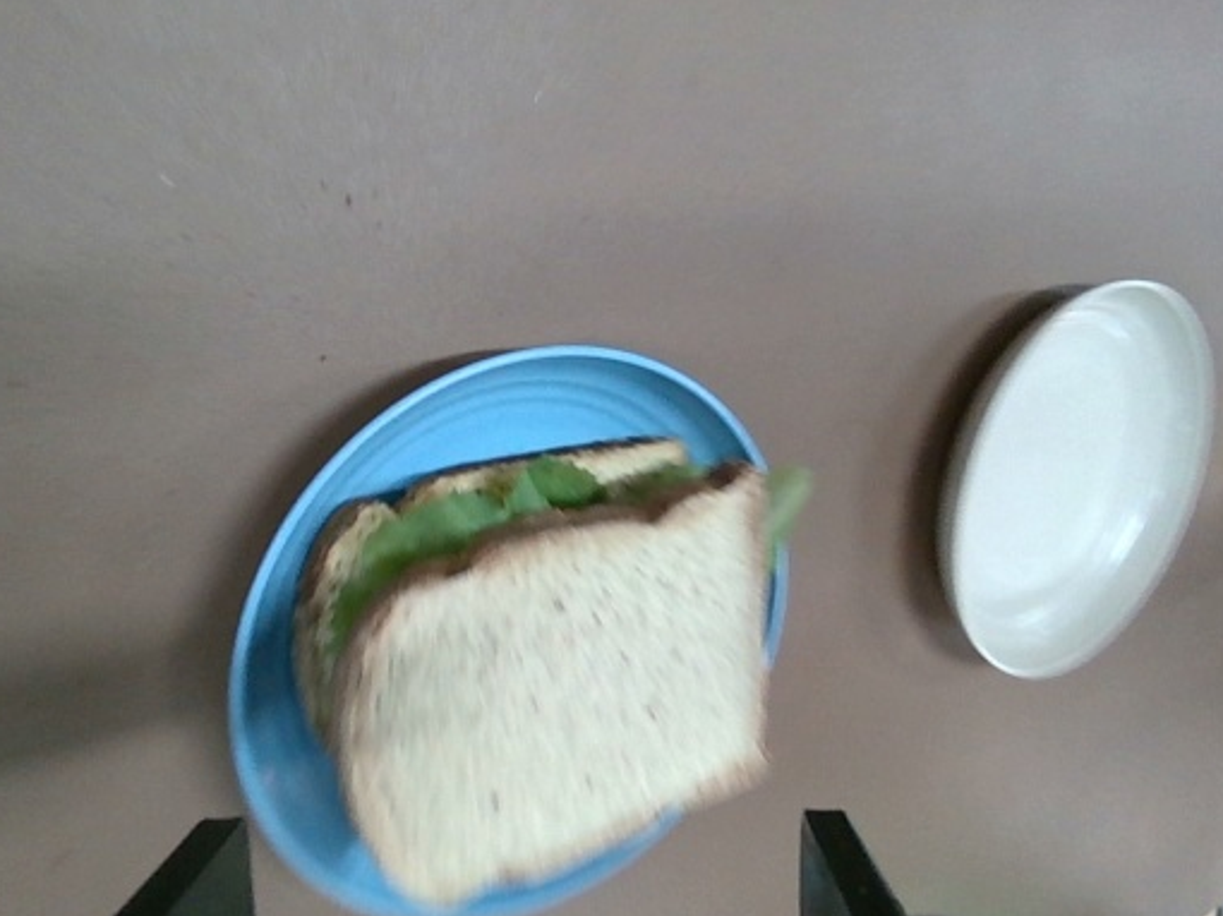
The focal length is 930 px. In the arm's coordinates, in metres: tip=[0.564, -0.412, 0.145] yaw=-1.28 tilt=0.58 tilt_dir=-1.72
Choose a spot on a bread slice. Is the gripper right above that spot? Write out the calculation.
Bread slice: pixel (552, 689)
Going straight down, the gripper lands at: (369, 635)
Offset right in the picture ≈ 0.050 m
Offset up in the picture ≈ -0.029 m
Picture right, in the arm's axes = (cos(yaw), sin(yaw)) = (cos(-1.28), sin(-1.28)) = (0.287, -0.958)
Picture up, in the arm's axes = (-sin(yaw), cos(yaw)) = (0.958, 0.287)
Move = offset right × picture right + offset up × picture up = 0.050 × (0.287, -0.958) + (-0.029) × (0.958, 0.287) = (-0.013, -0.056) m
Target = tip + move = (0.564, -0.412) + (-0.013, -0.056) = (0.551, -0.468) m
Distance to move = √((-0.013)² + (-0.056)²) = 0.057 m
Lined up (within 0.02 m)? 0.057 ≥ 0.02, so no
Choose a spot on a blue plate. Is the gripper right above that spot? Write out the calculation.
Blue plate: pixel (543, 396)
Going straight down, the gripper lands at: (369, 635)
Offset right in the picture ≈ 0.077 m
Offset up in the picture ≈ 0.043 m
Picture right, in the arm's axes = (cos(yaw), sin(yaw)) = (cos(-1.28), sin(-1.28)) = (0.287, -0.958)
Picture up, in the arm's axes = (-sin(yaw), cos(yaw)) = (0.958, 0.287)
Move = offset right × picture right + offset up × picture up = 0.077 × (0.287, -0.958) + 0.043 × (0.958, 0.287) = (0.063, -0.061) m
Target = tip + move = (0.564, -0.412) + (0.063, -0.061) = (0.627, -0.473) m
Distance to move = √(0.063² + (-0.061)²) = 0.088 m
Lined up (within 0.02 m)? 0.088 ≥ 0.02, so no
